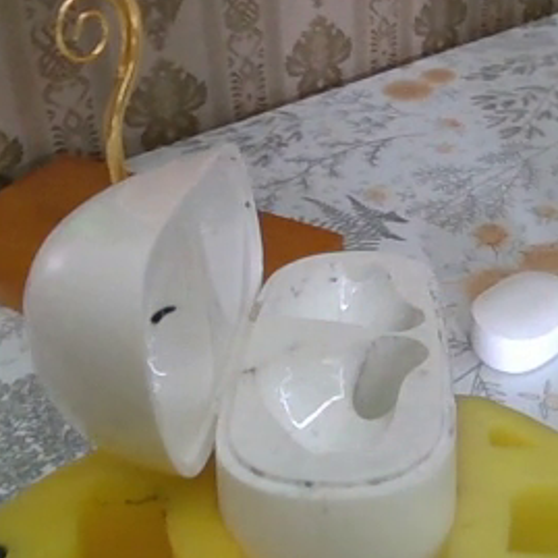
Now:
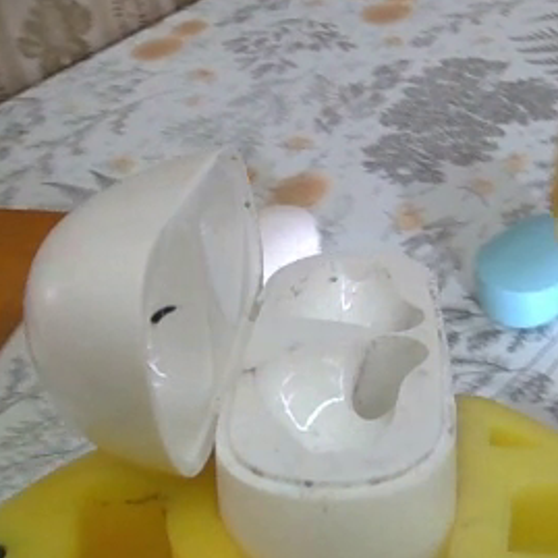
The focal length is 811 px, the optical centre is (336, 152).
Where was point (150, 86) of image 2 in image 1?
[401, 125]
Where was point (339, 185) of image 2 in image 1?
out of view
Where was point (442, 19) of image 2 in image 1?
out of view
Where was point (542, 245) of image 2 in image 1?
out of view
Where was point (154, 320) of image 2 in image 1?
on the gripper
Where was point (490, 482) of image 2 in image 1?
on the gripper
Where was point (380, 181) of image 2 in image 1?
out of view
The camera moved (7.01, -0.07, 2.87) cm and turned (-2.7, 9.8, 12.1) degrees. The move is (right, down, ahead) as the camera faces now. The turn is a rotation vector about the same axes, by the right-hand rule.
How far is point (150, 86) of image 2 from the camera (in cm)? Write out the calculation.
Match in image 1: (401, 125)
Lens distortion: small
With the camera's turn undone = (401, 125) rotated by (2.7, -9.8, -12.1) degrees = (252, 88)
Disparity in x = 252 - 150 = 102 px
Pixels from centre = 252 - 336 = -84 px
Depth = (focal length × move right - pixels from centre × move ahead) / disparity = (811 × 7.01 - (-84) × 2.87) / 102 = (5685.11 - (-241.08)) / 102 = 5926.19 / 102 = 58.1 cm
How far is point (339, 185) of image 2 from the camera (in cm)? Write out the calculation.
Match in image 1: out of view, so can't triangulate
Depth ≈ 44.6 cm
